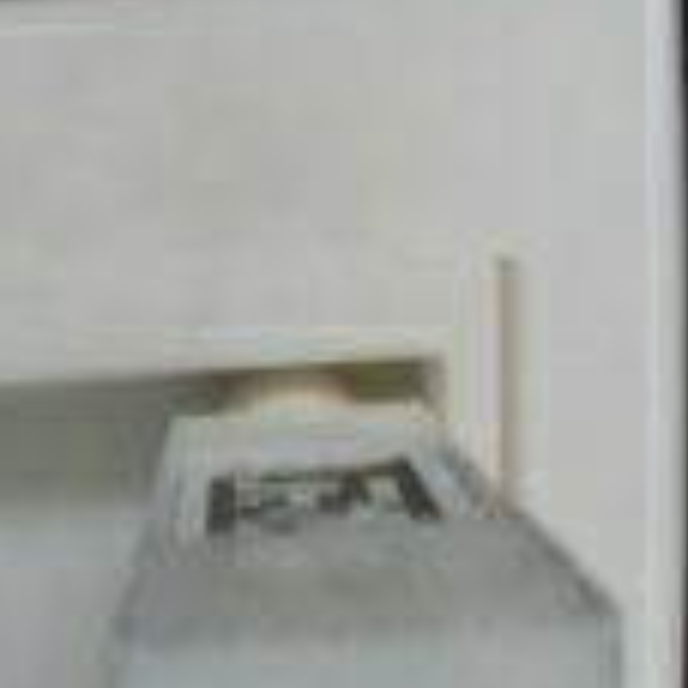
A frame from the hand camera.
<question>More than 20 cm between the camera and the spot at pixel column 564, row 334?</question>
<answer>no</answer>
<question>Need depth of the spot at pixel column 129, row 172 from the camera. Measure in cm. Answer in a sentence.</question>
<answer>Relative to the camera, the spot at pixel column 129, row 172 sits at a depth of 11.8 cm.</answer>
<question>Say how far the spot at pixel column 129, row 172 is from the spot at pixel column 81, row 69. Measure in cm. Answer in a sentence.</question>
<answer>The Euclidean distance from the spot at pixel column 129, row 172 to the spot at pixel column 81, row 69 measures 0.9 cm.</answer>
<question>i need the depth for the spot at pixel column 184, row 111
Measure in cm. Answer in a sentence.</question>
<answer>The distance between the lens and the spot at pixel column 184, row 111 is 11.8 cm.</answer>
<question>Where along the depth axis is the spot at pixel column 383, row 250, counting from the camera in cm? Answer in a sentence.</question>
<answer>The z-distance from the camera to the spot at pixel column 383, row 250 is 12.0 cm.</answer>
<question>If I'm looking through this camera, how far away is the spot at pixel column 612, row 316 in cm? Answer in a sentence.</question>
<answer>The camera is separated from the spot at pixel column 612, row 316 by 12.3 cm.</answer>
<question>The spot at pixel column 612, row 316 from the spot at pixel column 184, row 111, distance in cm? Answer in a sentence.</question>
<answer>The 3D distance between the spot at pixel column 612, row 316 and the spot at pixel column 184, row 111 comes to 5.6 cm.</answer>
